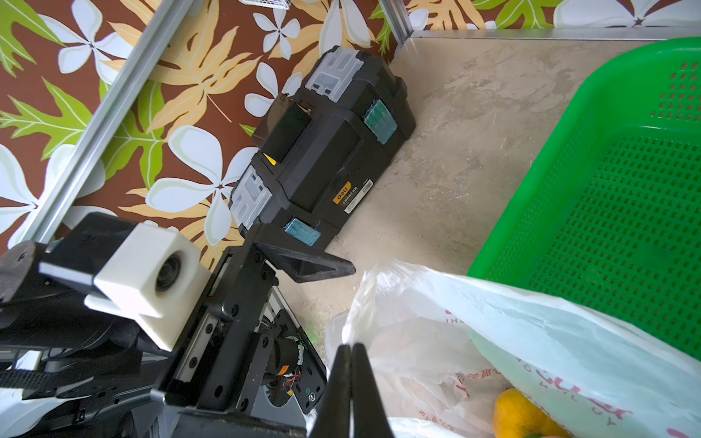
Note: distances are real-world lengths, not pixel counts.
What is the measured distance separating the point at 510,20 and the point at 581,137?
342 mm

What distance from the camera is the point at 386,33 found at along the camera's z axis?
0.68m

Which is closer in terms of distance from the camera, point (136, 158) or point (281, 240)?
point (281, 240)

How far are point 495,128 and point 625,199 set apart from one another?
0.20 m

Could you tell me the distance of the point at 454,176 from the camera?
458 mm

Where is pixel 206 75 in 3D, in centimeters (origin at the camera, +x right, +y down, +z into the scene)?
(-27.6, -25.6, 47.3)

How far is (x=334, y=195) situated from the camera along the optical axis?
19.38 inches

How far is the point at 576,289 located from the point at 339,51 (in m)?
0.52

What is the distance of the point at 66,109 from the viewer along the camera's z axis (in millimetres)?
382

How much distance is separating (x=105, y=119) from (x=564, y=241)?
2.347 ft

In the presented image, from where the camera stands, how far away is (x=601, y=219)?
1.048 feet

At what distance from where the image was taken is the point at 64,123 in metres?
0.39

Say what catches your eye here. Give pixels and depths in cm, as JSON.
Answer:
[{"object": "black toolbox", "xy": [325, 151], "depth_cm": 43.5}]

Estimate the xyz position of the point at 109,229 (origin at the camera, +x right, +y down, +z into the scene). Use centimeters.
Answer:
(-10.9, 0.5, 11.2)

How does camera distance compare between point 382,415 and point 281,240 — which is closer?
point 382,415

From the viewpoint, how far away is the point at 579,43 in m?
0.41

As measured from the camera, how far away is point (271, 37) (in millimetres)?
515

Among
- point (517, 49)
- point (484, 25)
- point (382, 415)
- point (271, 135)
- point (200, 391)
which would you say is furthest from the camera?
point (484, 25)
